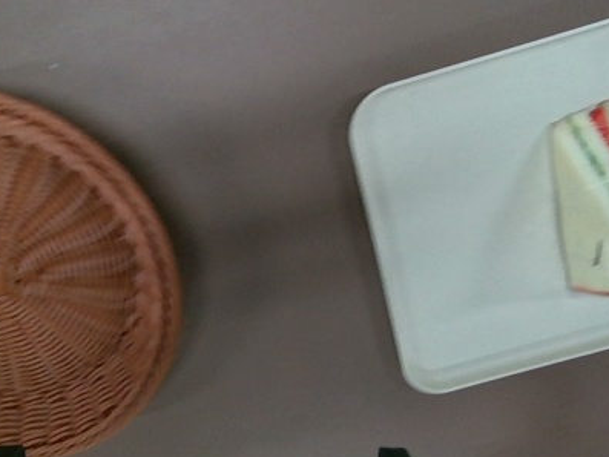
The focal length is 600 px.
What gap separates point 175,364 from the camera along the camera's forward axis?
49.2cm

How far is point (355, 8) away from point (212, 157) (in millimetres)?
143

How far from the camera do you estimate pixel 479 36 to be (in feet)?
1.431

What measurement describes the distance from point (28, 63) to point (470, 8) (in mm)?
308

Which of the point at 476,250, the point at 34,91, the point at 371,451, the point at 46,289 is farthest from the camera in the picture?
the point at 371,451

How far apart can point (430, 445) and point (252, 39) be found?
0.387 meters

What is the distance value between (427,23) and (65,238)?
0.302m

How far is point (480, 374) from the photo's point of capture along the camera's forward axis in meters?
0.524

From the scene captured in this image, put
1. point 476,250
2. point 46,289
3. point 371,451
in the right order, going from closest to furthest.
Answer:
point 46,289 < point 476,250 < point 371,451

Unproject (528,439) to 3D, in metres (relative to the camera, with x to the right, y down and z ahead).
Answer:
(0.206, 0.196, 0.557)

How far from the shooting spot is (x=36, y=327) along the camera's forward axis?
17.87 inches

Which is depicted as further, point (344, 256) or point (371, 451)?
point (371, 451)

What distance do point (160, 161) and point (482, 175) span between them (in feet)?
0.799

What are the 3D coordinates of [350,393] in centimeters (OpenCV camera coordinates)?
(4.0, 14.5, 52.0)

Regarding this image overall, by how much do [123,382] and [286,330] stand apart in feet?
0.453

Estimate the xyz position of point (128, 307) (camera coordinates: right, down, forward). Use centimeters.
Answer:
(-13.8, 6.2, 45.2)

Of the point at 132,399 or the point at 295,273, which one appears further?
the point at 295,273

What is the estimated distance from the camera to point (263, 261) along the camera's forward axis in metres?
0.471

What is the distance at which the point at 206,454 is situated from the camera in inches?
20.68

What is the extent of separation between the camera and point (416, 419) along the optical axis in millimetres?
537

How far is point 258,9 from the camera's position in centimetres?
41.3

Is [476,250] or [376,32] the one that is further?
[476,250]

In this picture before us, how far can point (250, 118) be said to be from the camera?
1.429 feet
